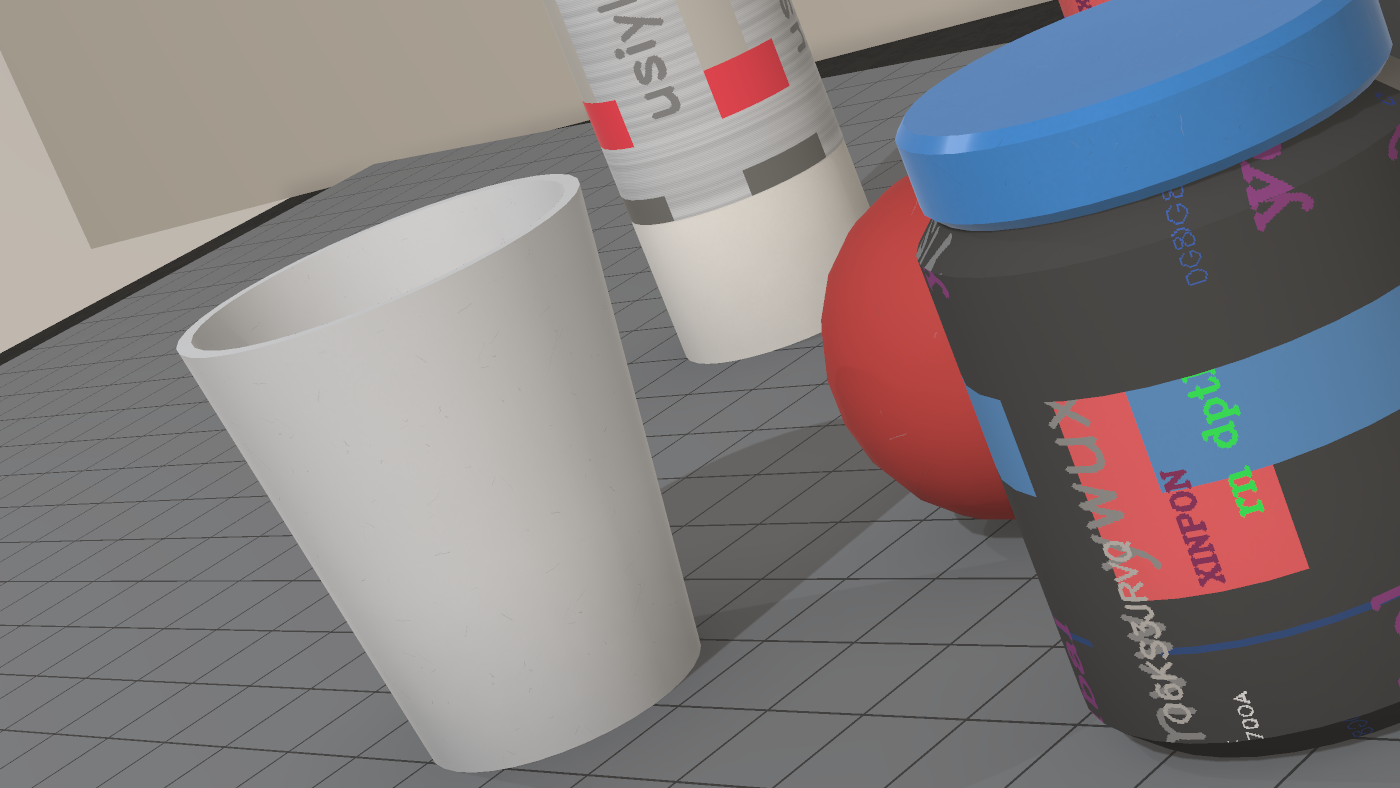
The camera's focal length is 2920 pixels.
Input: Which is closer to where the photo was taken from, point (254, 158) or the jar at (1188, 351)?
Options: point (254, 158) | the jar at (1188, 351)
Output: the jar at (1188, 351)
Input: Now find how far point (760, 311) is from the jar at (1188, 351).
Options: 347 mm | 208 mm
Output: 347 mm
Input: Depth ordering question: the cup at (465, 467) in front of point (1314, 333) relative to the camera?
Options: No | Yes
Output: No
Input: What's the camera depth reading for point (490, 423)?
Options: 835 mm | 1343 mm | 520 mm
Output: 520 mm
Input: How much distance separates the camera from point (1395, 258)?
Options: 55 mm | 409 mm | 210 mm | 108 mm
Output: 409 mm
